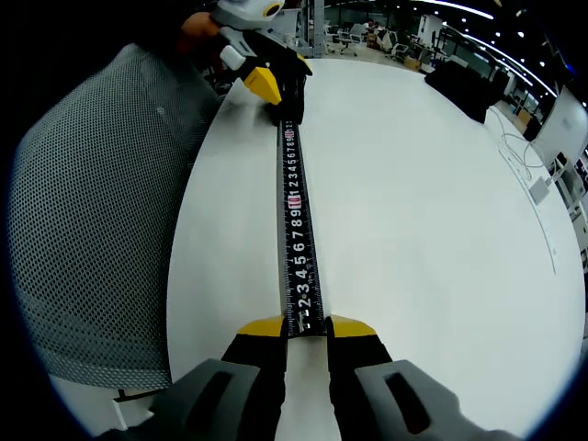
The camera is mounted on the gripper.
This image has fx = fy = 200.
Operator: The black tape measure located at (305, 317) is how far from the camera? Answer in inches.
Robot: Approximately 4.5 inches.
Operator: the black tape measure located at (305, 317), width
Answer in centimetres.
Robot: Approximately 2.3 centimetres.
